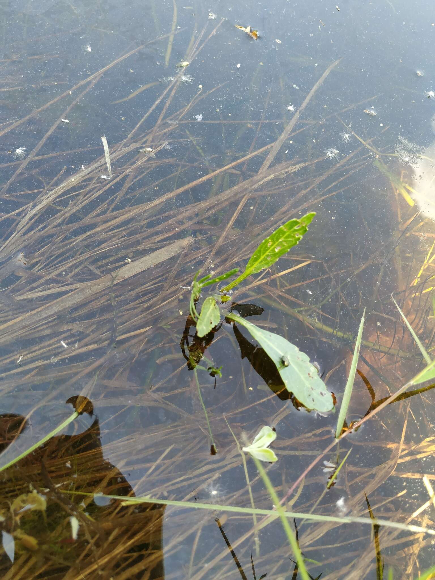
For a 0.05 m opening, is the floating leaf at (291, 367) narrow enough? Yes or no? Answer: Yes.
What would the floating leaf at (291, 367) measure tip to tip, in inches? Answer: It's 3.4 in long.
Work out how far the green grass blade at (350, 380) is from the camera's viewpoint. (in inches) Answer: 12.1 in, roughly.
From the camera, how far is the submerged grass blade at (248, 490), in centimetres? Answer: Roughly 28.5 cm from the viewpoint.
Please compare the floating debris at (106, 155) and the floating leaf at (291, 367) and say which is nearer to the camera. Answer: I'd say the floating leaf.
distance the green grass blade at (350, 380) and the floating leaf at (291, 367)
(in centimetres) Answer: The distance is about 4.0 cm.
